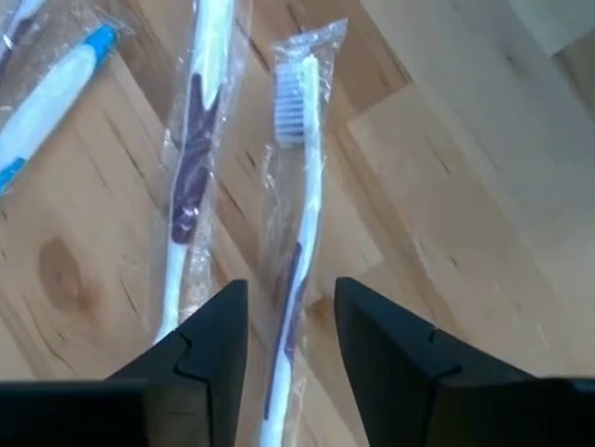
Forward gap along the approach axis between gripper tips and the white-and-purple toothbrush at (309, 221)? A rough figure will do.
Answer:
0.03 meters ahead.
